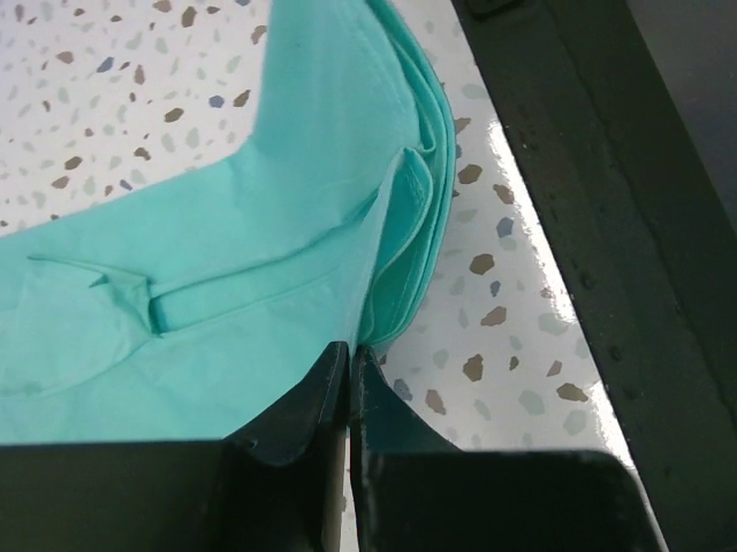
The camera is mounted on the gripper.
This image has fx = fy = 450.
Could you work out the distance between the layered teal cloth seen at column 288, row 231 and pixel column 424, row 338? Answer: Close to 141 millimetres.
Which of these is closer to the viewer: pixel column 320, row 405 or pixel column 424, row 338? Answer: Pixel column 320, row 405, it seems.
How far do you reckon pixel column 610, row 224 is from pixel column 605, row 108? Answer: 86 millimetres or so.
